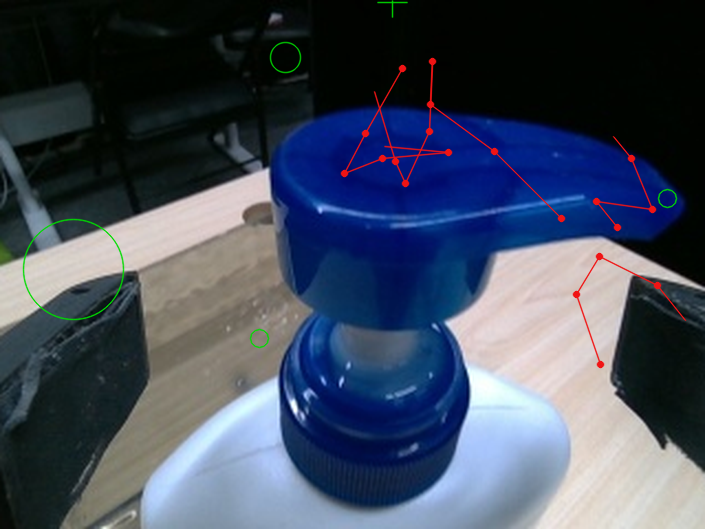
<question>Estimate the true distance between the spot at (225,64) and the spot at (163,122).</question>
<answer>29.4 centimetres or so.</answer>
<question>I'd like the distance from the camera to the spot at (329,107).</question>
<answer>Close to 146.2 centimetres.</answer>
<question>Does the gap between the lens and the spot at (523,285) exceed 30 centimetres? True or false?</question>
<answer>true</answer>
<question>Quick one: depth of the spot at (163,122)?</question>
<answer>I'd say 117.0 centimetres.</answer>
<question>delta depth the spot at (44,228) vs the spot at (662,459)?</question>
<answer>116.2 centimetres.</answer>
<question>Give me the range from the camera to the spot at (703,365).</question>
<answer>I'd estimate 7.4 centimetres.</answer>
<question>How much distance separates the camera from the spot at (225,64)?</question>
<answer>It's about 134.2 centimetres away.</answer>
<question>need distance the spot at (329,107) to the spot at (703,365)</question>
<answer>Roughly 147.9 centimetres.</answer>
